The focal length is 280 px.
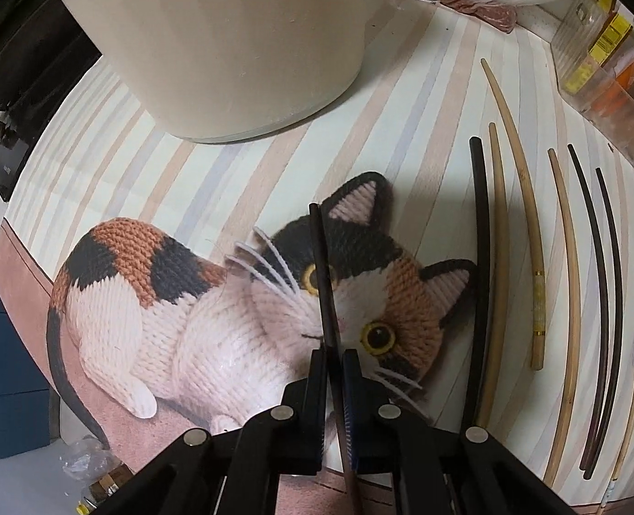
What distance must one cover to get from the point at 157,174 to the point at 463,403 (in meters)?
0.22

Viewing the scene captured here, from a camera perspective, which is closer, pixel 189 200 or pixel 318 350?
pixel 318 350

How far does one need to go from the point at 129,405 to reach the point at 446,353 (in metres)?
0.18

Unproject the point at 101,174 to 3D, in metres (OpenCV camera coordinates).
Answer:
(-0.168, -0.069, 0.164)

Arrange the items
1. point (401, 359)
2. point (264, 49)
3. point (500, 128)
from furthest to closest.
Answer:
point (500, 128), point (401, 359), point (264, 49)

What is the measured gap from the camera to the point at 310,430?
6.3 centimetres

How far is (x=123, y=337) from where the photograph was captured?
0.13 metres

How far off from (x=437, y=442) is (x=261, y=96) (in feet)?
0.51

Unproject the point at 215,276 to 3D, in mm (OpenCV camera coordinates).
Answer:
(-52, 9, 137)

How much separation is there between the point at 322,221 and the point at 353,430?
9.9cm

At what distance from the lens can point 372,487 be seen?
0.348 ft

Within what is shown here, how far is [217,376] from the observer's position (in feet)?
0.41

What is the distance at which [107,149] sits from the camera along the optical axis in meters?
0.17

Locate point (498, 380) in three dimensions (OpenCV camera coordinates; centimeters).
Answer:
(9.5, 6.2, 11.3)

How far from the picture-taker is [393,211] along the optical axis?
5.42 inches

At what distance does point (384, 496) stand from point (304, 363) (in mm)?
88

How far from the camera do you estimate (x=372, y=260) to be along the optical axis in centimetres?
13.3

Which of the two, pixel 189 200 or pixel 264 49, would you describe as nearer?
pixel 264 49

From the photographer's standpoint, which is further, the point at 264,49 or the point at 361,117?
the point at 361,117

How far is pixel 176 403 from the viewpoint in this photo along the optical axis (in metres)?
0.12

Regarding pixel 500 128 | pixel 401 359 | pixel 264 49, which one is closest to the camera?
pixel 264 49

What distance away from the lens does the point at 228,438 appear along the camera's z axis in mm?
60
